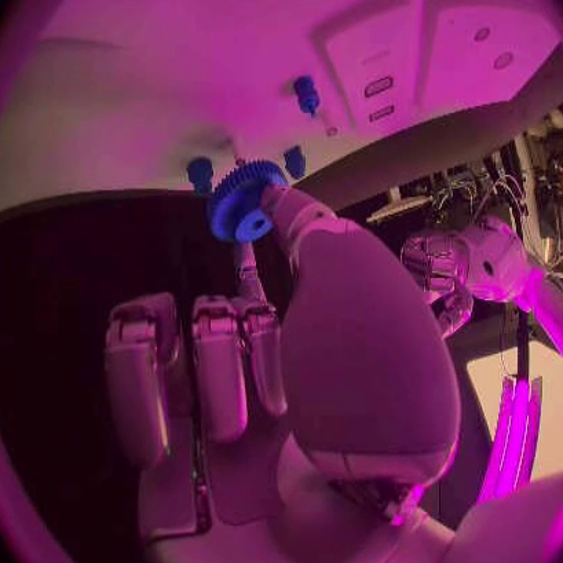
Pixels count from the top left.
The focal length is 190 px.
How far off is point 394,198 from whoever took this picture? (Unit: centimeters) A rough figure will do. 124 cm.
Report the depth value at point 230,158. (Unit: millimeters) 154 mm.
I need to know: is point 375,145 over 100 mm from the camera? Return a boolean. True
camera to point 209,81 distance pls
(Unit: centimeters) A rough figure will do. 7 cm.
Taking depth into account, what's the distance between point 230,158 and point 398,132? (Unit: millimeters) 197 mm.
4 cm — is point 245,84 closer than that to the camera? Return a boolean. False
